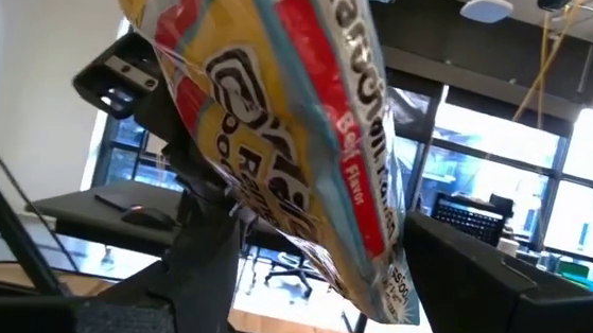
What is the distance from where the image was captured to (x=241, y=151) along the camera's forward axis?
0.081 meters

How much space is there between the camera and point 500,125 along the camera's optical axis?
3.671 metres

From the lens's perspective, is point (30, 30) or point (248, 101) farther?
point (30, 30)

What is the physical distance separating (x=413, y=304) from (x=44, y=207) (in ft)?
2.959

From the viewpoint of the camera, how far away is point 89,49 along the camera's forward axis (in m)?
2.954

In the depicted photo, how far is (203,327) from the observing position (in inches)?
2.81

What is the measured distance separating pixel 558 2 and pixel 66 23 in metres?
4.087

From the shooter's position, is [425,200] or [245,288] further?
[425,200]

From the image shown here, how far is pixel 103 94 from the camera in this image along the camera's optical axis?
0.721 feet

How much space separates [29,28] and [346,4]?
146.30 inches

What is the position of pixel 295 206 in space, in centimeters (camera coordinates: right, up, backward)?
(0.0, -1.0, -8.4)

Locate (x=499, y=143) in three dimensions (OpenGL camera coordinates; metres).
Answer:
(2.173, 0.245, -3.695)

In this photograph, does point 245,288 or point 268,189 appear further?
point 245,288

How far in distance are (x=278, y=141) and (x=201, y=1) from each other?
3.1cm

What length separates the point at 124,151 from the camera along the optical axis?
320.4 centimetres

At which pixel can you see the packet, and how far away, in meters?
[295, 137], 0.072 meters

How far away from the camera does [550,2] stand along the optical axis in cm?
279.6

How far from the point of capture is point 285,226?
3.63 inches
